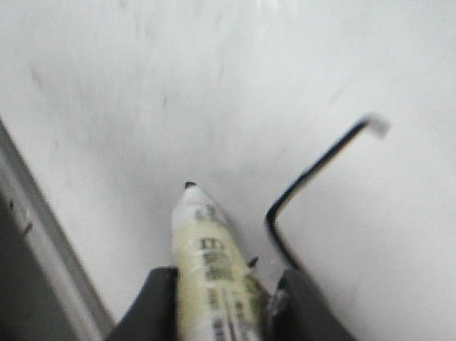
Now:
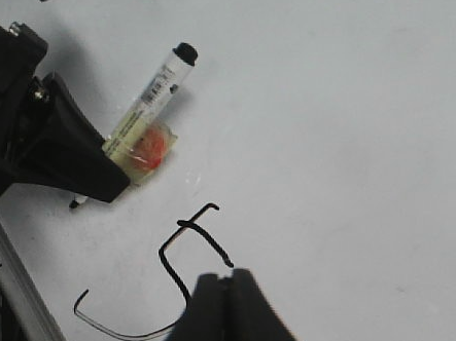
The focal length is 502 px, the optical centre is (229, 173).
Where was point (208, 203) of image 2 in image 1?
[360, 122]
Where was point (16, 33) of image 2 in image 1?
moved
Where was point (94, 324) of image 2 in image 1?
hidden
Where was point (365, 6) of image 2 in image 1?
out of view
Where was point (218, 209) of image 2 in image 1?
[387, 133]
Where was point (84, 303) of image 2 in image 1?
hidden
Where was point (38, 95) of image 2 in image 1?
out of view
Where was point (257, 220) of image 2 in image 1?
out of view
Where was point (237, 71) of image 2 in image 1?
out of view
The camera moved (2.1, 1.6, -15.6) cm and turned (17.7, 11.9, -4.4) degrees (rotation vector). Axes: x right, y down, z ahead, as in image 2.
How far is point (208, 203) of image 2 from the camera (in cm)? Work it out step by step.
In image 1: (360, 122)
Lens distortion: small
Corrected for the turn = (360, 122) rotated by (-17.7, -11.9, 4.4) degrees = (251, 285)
Shift in y = 285 - 203 = 82 px
Pixels from centre = 285 - 173 = 112 px
Depth = (focal length * move down - pixels from centre * move ahead) / shift = (502 * 1.6 - 112 * (-15.6)) / 82 = (803.2 - (-1747.2)) / 82 = 2550.4 / 82 = 31.1 cm
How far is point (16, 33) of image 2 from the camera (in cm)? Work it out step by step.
In image 1: it moved, so can't triangulate
Depth ≈ 26.2 cm
